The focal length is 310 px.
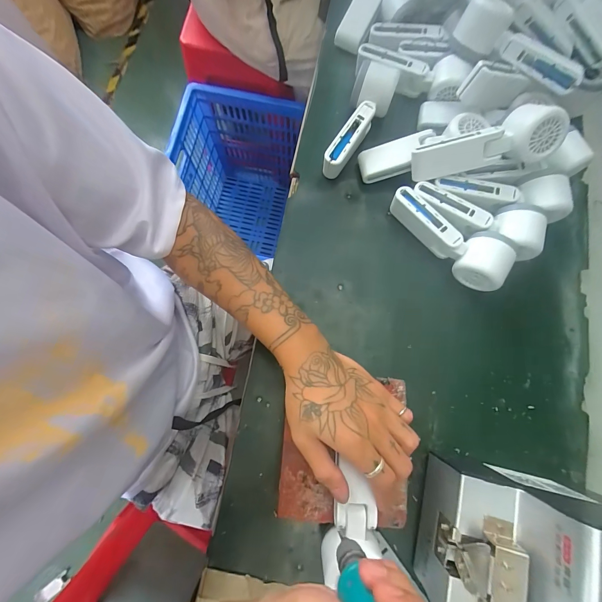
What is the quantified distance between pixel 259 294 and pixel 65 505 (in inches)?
10.05

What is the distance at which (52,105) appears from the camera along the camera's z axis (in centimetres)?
22.2

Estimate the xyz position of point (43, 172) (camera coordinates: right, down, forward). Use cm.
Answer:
(-19.0, -9.4, 22.5)

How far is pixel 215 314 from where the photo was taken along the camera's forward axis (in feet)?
1.758

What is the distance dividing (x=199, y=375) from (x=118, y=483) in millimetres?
184

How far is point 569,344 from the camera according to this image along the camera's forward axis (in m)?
0.378

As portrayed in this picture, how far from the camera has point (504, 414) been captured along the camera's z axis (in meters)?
0.368

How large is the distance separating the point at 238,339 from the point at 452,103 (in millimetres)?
493

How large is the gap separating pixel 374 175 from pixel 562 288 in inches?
11.03

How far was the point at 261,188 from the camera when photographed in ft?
3.949

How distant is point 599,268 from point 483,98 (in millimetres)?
269

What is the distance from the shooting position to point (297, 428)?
0.285 metres

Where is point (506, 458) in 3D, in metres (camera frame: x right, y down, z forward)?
(0.240, 0.183, 0.357)

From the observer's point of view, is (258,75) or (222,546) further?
(258,75)

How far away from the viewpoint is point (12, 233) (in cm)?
19.8

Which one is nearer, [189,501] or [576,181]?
[576,181]

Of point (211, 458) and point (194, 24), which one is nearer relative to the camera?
point (211, 458)

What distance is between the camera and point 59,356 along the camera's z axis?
0.248 meters

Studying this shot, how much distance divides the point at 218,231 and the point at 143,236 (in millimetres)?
73

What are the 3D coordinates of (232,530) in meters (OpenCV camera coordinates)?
(-0.076, 0.257, 0.343)

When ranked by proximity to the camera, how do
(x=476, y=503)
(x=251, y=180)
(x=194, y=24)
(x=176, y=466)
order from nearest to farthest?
(x=476, y=503) < (x=176, y=466) < (x=194, y=24) < (x=251, y=180)

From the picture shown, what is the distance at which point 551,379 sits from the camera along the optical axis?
1.222 ft

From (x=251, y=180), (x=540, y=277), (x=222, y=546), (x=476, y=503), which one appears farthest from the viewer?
(x=251, y=180)
